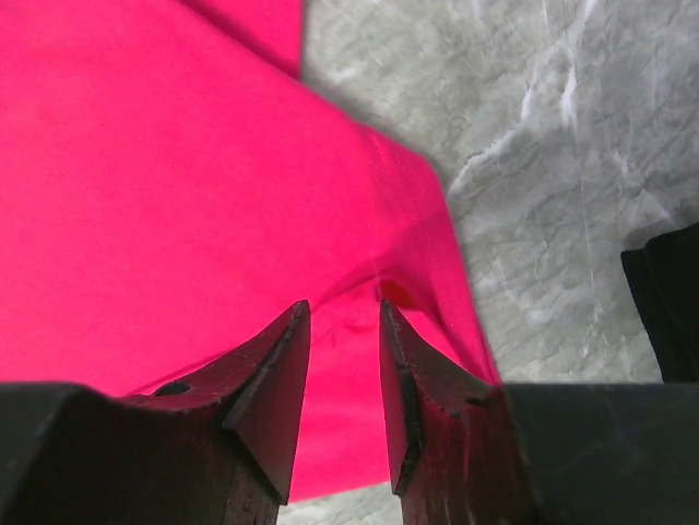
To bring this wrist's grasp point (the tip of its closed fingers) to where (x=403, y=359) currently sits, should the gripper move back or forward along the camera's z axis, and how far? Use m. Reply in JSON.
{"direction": "back", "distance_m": 0.055}

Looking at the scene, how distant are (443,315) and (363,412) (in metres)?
0.073

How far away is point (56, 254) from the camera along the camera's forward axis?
225 mm

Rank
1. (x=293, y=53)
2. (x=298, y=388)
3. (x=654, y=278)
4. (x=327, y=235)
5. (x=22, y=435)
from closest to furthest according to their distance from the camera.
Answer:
1. (x=22, y=435)
2. (x=298, y=388)
3. (x=654, y=278)
4. (x=293, y=53)
5. (x=327, y=235)

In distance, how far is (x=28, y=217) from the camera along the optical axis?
0.220m

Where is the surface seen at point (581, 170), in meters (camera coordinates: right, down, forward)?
(0.091, -0.037, 0.174)

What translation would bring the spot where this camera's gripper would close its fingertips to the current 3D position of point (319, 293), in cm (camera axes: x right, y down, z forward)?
(-1.3, -0.3, 5.6)

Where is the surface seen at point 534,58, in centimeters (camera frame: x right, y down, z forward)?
(6.8, -7.8, 16.4)

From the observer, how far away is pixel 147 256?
0.216m

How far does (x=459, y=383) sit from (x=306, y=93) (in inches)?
5.44

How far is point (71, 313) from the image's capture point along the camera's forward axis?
0.235 metres

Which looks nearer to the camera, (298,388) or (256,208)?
(298,388)

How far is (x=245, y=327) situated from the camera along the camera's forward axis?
22.0cm

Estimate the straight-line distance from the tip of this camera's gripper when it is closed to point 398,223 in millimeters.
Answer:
56

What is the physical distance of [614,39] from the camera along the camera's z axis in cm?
15.8

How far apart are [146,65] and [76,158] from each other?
0.196 feet

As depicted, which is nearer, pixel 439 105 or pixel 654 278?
pixel 654 278

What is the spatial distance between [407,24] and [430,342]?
0.445 feet

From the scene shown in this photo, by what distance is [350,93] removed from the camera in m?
0.179

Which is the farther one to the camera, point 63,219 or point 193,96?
point 63,219

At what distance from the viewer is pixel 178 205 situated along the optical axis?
205 millimetres

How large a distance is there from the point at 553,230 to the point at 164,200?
0.586 feet

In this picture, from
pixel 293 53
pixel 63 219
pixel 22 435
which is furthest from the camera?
pixel 63 219

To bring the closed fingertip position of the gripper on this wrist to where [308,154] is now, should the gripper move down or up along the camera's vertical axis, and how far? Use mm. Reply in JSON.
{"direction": "up", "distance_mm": 64}

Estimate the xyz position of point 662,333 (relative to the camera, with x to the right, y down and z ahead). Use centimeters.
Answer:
(12.2, 2.9, 17.0)

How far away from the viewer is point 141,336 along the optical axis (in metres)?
0.232

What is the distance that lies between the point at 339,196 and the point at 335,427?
12.5 cm
